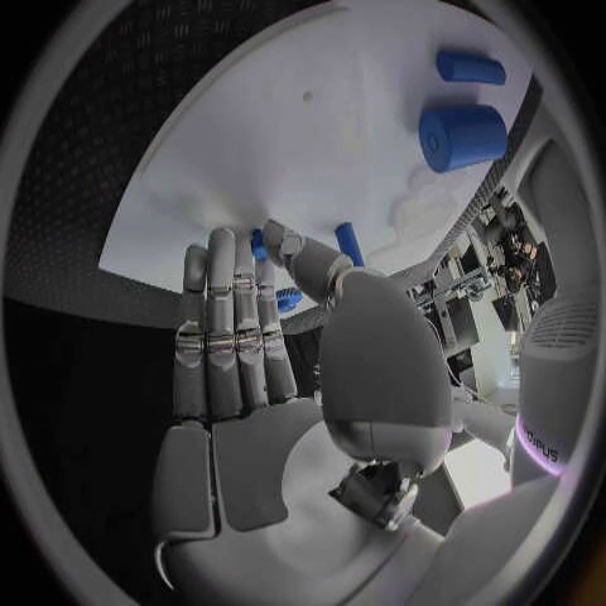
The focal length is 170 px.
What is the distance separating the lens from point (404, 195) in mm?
130

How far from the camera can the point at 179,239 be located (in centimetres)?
10.7

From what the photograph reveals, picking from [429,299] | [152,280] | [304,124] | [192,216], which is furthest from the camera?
[429,299]

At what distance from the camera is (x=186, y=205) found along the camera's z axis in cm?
8.5

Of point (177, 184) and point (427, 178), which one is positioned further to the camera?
point (427, 178)

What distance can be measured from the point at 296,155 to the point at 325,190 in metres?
0.035

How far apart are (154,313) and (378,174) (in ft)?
1.064

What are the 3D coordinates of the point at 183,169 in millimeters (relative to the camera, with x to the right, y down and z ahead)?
(-60, -55, 66)

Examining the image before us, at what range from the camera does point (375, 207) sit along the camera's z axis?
14.1 centimetres

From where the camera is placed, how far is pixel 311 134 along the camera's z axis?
2.88 inches

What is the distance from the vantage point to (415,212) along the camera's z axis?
0.513 ft

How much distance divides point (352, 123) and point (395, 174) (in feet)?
0.201

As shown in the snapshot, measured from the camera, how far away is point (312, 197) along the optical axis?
115mm

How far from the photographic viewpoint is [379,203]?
13.7 cm

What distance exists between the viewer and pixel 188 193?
0.079 m

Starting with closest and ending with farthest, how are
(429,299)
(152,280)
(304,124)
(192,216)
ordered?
(304,124)
(192,216)
(152,280)
(429,299)

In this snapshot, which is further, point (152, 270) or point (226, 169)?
point (152, 270)

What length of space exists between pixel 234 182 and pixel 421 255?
355 mm

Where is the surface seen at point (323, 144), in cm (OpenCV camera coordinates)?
(1.4, -7.2, 8.0)

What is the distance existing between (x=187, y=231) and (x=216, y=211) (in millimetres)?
28

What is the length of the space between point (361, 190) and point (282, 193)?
64 mm

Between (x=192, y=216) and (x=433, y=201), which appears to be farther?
(x=433, y=201)

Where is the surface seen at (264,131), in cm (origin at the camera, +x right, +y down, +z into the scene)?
(-1.7, -6.7, 6.6)
